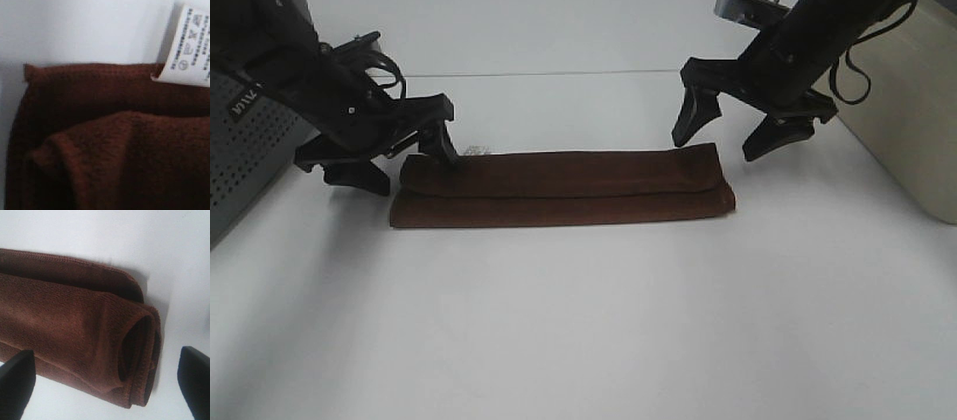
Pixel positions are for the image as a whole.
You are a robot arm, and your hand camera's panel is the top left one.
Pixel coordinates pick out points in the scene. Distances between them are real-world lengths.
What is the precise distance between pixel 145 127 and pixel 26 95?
0.140 feet

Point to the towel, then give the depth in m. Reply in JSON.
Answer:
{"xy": [172, 191], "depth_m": 0.127}

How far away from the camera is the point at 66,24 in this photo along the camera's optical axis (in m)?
0.14

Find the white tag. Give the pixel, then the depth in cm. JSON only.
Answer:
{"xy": [196, 47], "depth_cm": 16.3}

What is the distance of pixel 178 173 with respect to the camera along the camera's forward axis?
0.13 m

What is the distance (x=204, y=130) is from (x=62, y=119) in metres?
0.05

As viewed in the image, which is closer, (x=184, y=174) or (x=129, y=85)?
(x=184, y=174)

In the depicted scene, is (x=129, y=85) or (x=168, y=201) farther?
(x=129, y=85)

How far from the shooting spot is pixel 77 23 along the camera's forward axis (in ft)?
0.47

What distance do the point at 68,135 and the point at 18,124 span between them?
0.03 metres

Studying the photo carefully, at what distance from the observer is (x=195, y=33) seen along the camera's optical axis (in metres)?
0.16

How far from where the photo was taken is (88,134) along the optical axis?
0.12 metres

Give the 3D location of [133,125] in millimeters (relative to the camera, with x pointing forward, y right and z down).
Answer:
(127, 9, 7)

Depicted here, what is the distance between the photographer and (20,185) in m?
0.14

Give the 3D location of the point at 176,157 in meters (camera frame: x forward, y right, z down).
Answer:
(0.131, 0.024, 0.017)

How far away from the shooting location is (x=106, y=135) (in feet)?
0.40

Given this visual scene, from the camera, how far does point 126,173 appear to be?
0.397 feet
